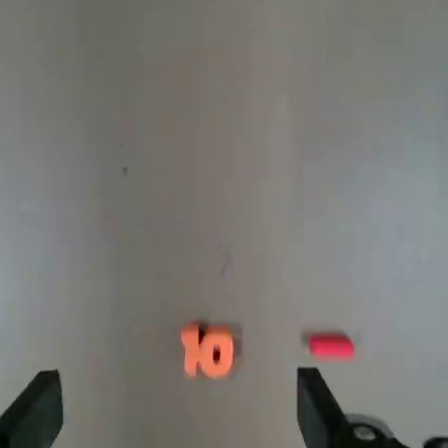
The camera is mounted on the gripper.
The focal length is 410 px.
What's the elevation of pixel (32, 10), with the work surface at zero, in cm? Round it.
Its height is 0 centimetres.

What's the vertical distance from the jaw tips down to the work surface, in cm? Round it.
The drop is 14 centimetres.

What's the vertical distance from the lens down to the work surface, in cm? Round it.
The camera is at 28 centimetres.

